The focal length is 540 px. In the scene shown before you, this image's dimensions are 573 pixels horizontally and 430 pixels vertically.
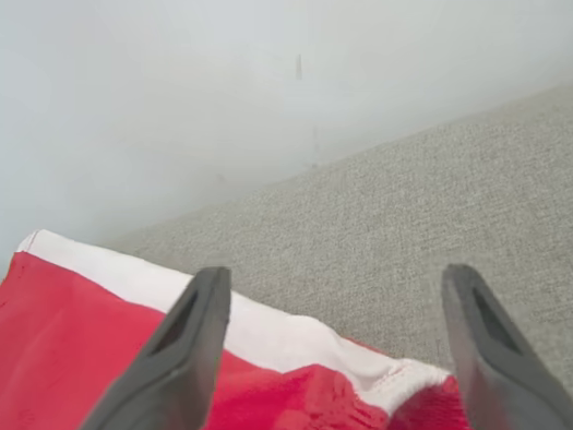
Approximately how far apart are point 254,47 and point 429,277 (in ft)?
0.888

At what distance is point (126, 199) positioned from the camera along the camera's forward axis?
531 mm

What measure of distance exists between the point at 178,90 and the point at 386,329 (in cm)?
31.6

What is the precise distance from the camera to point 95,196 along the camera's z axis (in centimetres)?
53.4

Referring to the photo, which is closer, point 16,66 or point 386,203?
point 386,203

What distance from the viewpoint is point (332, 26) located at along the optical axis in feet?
1.288

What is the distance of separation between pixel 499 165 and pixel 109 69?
1.070ft

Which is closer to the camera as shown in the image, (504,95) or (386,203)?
(386,203)

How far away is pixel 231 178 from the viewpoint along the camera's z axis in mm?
498

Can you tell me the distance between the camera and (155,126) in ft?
1.550

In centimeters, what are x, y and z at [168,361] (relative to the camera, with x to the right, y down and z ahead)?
(-1.8, 2.2, 8.3)

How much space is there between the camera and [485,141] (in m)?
0.257

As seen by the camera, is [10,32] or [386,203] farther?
[10,32]

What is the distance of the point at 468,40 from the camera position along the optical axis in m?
0.383

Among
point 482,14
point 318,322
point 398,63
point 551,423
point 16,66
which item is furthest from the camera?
point 16,66

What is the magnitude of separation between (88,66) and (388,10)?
23.7 centimetres

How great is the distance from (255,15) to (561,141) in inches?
9.78

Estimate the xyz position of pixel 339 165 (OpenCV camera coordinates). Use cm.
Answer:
(3.1, -2.9, 31.0)

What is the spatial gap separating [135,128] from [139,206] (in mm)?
90

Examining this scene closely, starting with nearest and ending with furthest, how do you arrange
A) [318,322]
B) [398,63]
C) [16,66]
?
[318,322]
[398,63]
[16,66]

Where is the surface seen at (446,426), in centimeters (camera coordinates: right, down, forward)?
(4.1, 5.4, 13.3)

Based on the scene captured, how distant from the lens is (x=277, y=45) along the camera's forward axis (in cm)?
40.8

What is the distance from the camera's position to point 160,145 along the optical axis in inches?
19.06
